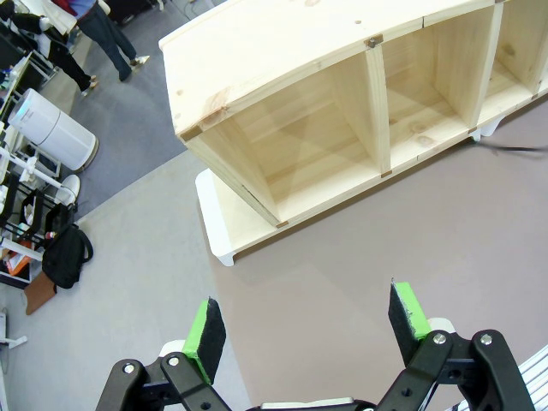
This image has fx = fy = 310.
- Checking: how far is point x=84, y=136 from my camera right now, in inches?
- Looks like 86.5 in.
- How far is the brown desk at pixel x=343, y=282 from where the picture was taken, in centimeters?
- Approximately 50.4 cm.
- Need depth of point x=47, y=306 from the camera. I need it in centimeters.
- That's 186.7 cm.
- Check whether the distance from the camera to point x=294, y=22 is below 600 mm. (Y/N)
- Y
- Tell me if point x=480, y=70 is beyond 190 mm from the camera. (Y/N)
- Y
